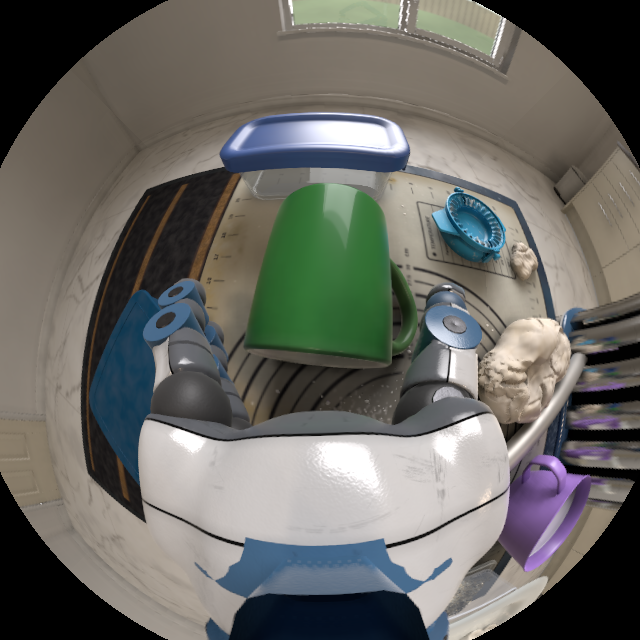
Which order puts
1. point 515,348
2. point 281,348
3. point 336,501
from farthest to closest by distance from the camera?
point 515,348, point 281,348, point 336,501

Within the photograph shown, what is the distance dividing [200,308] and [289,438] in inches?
3.09

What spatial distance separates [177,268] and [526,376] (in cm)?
92.8

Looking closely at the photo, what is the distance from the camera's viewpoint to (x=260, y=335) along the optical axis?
0.085m

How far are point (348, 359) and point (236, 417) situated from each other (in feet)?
0.288

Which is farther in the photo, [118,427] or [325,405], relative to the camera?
[118,427]

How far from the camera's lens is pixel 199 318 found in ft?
0.270

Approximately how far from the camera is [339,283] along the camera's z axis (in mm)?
84

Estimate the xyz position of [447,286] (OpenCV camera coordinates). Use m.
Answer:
(0.068, -0.018, 0.099)

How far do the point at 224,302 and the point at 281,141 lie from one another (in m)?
0.151

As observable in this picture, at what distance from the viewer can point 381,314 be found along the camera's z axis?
91 millimetres

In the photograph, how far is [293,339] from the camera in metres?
0.078

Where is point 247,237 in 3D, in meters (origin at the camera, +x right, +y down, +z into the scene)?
(-0.069, -0.078, 0.185)

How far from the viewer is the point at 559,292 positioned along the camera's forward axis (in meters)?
0.579

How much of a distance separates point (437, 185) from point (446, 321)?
0.744 ft

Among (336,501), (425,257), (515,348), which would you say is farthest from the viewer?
(425,257)

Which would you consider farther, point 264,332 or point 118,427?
point 118,427

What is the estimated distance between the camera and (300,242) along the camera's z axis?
9.1 centimetres

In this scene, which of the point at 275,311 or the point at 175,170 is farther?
the point at 175,170

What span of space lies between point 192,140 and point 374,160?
183.0cm

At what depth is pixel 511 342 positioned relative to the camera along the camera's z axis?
0.402 feet

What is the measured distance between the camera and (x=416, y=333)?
0.154m

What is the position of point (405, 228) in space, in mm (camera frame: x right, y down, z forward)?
(82, -88, 180)
